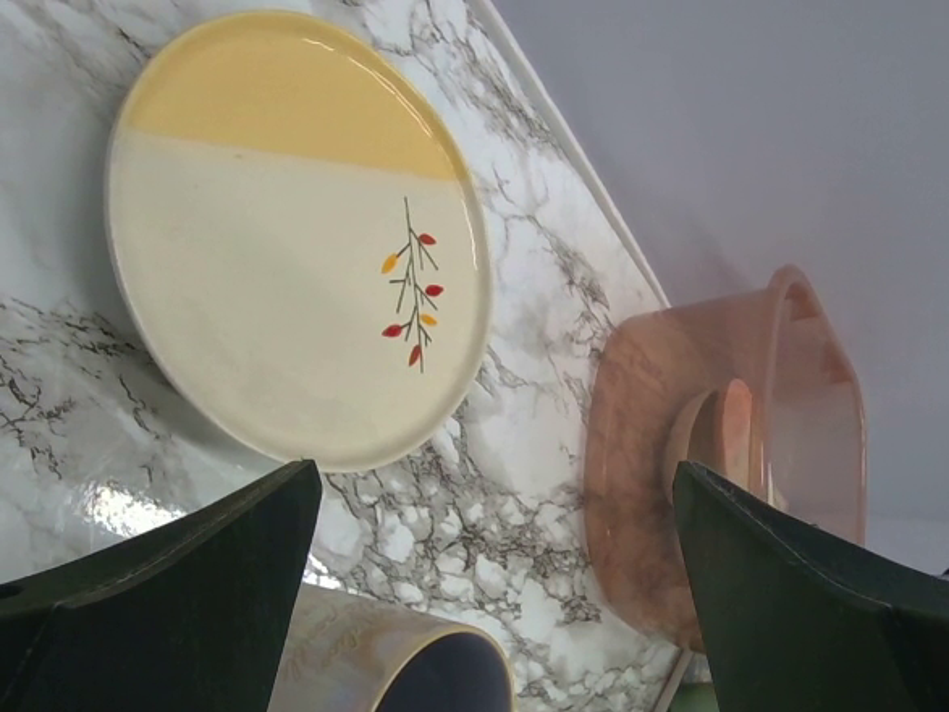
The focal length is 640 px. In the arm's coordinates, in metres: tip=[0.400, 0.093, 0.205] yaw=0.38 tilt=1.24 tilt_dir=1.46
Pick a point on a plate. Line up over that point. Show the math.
Plate: pixel (296, 233)
Spot straight below the gripper: (142, 472)
Gap right in the picture ~ 0.043 m
Gap up in the picture ~ 0.107 m
Picture right, in the arm's axes = (cos(yaw), sin(yaw)) = (cos(0.38), sin(0.38)) = (0.929, 0.371)
Picture up, in the arm's axes = (-sin(yaw), cos(yaw)) = (-0.371, 0.929)
Move = gap right * picture right + gap up * picture up = 0.043 * (0.929, 0.371) + 0.107 * (-0.371, 0.929) = (0.000, 0.115) m
Target = tip + move = (0.400, 0.093) + (0.000, 0.115) = (0.400, 0.208) m
Length of the move = sqrt(0.000**2 + 0.115**2) = 0.115 m
Lined up already (within 0.02 m)? 0.115 >= 0.02, so no
